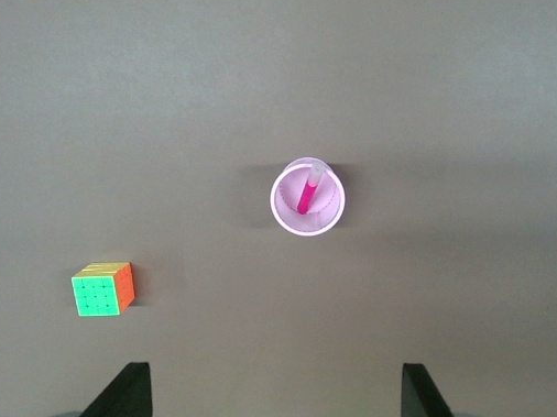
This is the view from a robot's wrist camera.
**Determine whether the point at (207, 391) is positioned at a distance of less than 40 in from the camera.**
yes

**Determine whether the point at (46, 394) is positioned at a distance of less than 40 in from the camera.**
yes

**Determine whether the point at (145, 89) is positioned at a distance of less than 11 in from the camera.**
no

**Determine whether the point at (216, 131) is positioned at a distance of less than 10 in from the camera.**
no

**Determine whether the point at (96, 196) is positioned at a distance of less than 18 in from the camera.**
no

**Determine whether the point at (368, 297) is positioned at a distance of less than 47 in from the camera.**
yes

